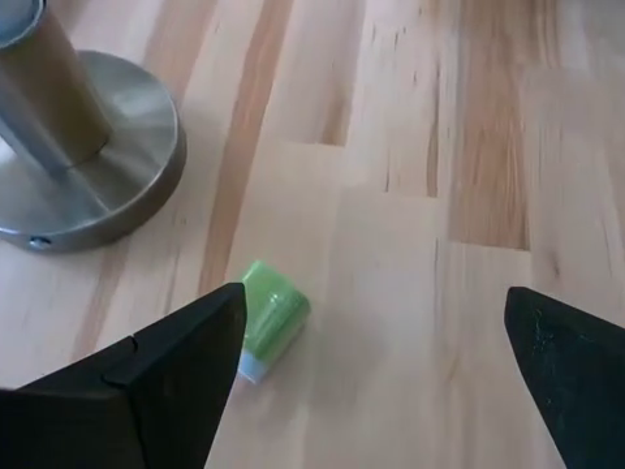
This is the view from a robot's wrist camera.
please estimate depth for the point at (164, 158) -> ~0.192 meters
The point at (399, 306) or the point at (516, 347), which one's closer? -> The point at (516, 347)
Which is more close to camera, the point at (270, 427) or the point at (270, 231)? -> The point at (270, 427)
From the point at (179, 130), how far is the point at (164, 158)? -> ~0.017 meters
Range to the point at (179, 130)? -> ~0.200 meters
